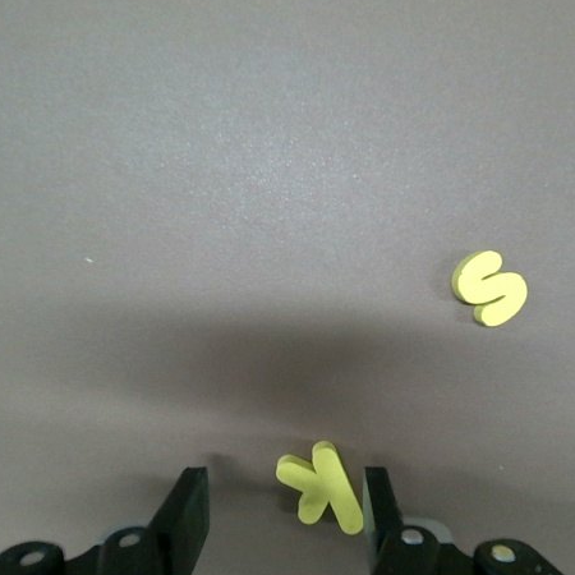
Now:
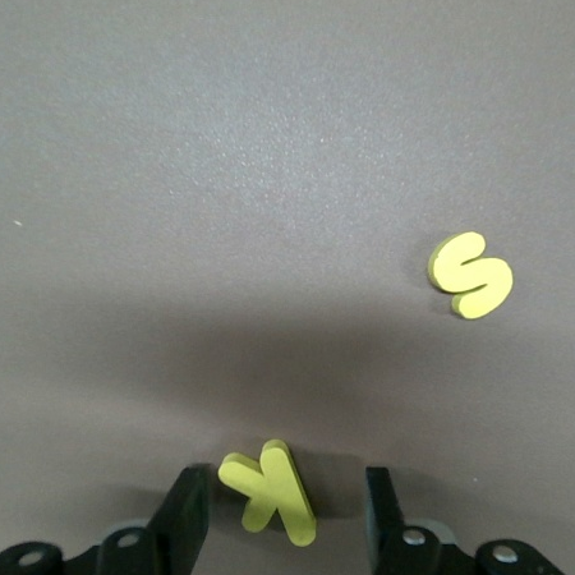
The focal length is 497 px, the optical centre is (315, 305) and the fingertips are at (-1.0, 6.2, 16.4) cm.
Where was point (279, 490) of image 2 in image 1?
[331, 485]
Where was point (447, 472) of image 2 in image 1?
[476, 462]
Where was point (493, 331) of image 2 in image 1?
[511, 336]
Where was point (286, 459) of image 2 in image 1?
[336, 458]
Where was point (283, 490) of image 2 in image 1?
[334, 485]
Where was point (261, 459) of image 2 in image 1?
[313, 459]
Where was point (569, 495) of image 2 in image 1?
out of view
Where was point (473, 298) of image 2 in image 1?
[493, 308]
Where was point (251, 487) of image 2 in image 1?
[304, 484]
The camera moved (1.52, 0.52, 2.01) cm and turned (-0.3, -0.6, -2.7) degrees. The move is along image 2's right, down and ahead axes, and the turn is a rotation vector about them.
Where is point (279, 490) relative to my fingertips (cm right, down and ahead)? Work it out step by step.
Same point in image 1: (331, 485)
Lens distortion: small
With the camera's turn undone = (331, 485) rotated by (0.3, 0.6, 2.7) degrees = (328, 483)
Parallax in x = 328 - 279 = 49 px
Pixels from centre = 328 - 315 = 13 px
Depth = (focal length * move right - pixels from centre * move ahead) / parallax = (497 * 1.52 - 13 * 2.01) / 49 = (755.44 - 26.13) / 49 = 729.31 / 49 = 14.9 cm
Right of the camera = (x - centre x) * depth / focal length = (279 - 315) * 14.9 / 497 = -1.1 cm
Down from the camera = (y - centre y) * depth / focal length = (490 - 305) * 14.9 / 497 = 5.5 cm
From the fingertips = (right, down, depth) - fingertips = (-1.1, 5.5, 14.9) - (-1.0, 6.2, 16.4) = (-0.1, -0.7, -1.5) cm
Would the fingertips close on that exact spot? yes
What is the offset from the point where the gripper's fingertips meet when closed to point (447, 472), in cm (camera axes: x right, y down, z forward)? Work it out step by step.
Same point in image 1: (476, 462)
Lens distortion: small
With the camera's turn undone = (476, 462) rotated by (0.3, 0.6, 2.7) degrees = (474, 467)
Parallax in x = 474 - 447 = 27 px
Pixels from centre = 474 - 315 = 159 px
Depth = (focal length * move right - pixels from centre * move ahead) / parallax = (497 * 1.52 - 159 * 2.01) / 27 = (755.44 - 319.59) / 27 = 435.85 / 27 = 16.1 cm
Right of the camera = (x - centre x) * depth / focal length = (447 - 315) * 16.1 / 497 = 4.3 cm
Down from the camera = (y - centre y) * depth / focal length = (472 - 305) * 16.1 / 497 = 5.4 cm
From the fingertips = (right, down, depth) - fingertips = (4.3, 5.4, 16.1) - (-1.0, 6.2, 16.4) = (5.3, -0.8, -0.3) cm
Would the fingertips close on that exact spot? no
